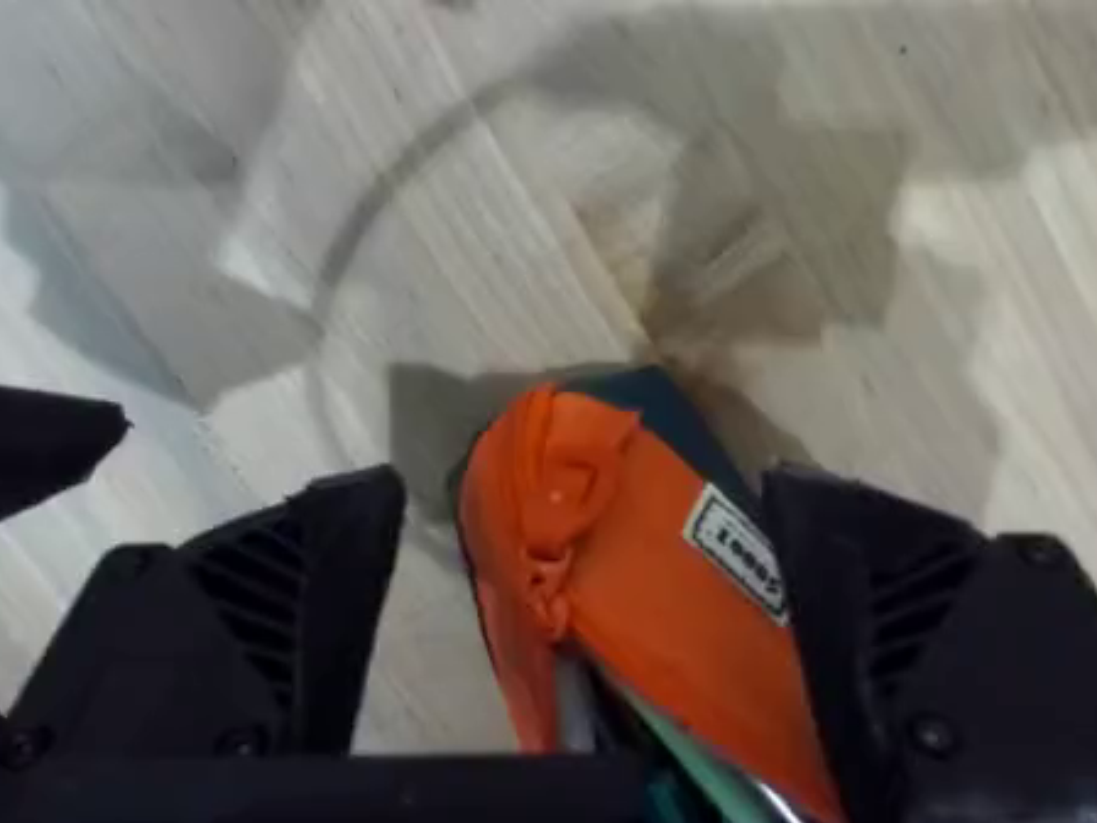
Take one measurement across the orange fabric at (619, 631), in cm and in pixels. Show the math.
Actual size ≈ 6.3 cm
Edge pixels: (498, 667), (745, 595)
Apparent size = √((745 - 498)² + (667 - 595)²) = 257 px
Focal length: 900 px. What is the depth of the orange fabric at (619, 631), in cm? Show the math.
Distance from the camera = focal length × actual size / apparent size = 900 × 6.3 / 257 = 22.1 cm
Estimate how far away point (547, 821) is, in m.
0.097
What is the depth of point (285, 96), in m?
0.252
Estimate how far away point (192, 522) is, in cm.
30.1
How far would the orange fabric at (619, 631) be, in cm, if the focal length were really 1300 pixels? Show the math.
Distance from the camera = focal length × actual size / apparent size = 1300 × 6.3 / 257 = 31.9 cm
